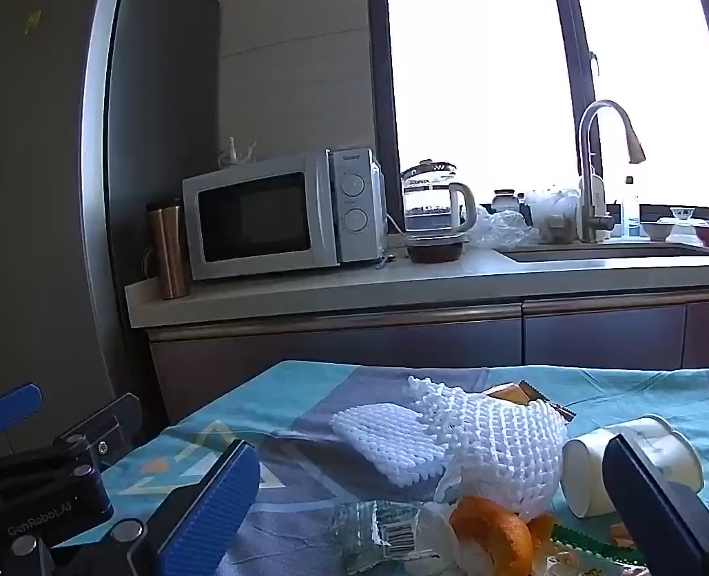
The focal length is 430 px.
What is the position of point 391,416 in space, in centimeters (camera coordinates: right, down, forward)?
(3.0, 11.0, 35.1)

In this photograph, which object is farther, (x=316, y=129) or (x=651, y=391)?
(x=316, y=129)

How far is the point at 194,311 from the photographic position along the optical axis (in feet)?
2.51

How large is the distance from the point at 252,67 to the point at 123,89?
0.56 m

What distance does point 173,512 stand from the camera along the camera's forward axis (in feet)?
0.25

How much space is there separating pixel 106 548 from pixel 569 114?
1.54 metres

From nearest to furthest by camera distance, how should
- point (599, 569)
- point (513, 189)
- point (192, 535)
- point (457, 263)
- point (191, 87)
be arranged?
point (192, 535)
point (599, 569)
point (457, 263)
point (191, 87)
point (513, 189)

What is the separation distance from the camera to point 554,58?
1.20 metres

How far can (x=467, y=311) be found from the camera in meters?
0.69

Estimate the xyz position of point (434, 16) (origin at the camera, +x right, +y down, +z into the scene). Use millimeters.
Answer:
(232, -958, 1249)

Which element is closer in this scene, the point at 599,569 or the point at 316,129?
the point at 599,569

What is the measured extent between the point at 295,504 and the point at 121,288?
0.69 metres

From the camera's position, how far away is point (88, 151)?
0.68 metres

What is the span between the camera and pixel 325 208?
86.4cm

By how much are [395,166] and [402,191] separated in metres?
0.19

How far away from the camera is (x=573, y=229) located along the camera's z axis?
1077mm

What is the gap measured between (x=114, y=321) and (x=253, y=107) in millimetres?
820

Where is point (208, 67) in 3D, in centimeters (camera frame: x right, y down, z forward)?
(-49.2, -70.2, 117.3)

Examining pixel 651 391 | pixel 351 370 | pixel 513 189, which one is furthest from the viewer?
pixel 513 189

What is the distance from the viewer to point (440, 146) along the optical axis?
132.1 centimetres

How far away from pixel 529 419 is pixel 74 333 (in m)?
0.83

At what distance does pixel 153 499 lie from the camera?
288 mm

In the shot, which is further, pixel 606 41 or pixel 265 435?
pixel 606 41
